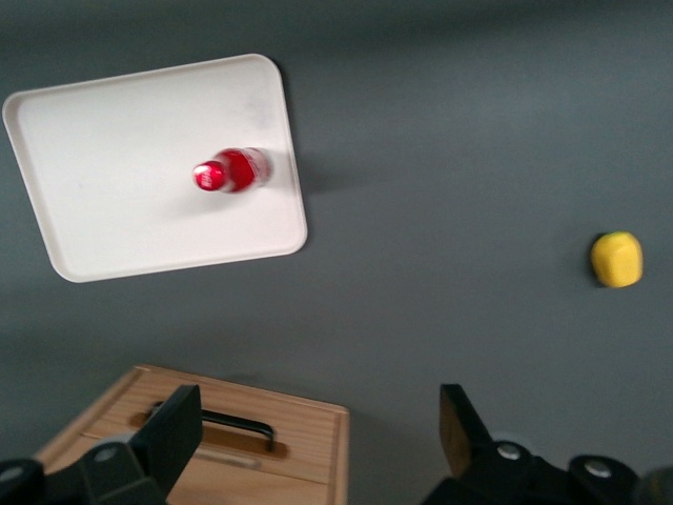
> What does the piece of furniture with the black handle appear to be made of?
It appears to be made of light brown wood.
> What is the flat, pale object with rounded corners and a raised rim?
A white tray
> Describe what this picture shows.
A gripper's black jaws reach over a gray surface holding a pale tray with a small red-and-white bottle on it, a rounded yellow object, and a wooden drawer unit with a black handle.
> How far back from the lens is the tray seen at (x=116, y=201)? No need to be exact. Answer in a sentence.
The tray seen at (x=116, y=201) has a depth from the camera of 57 centimetres.
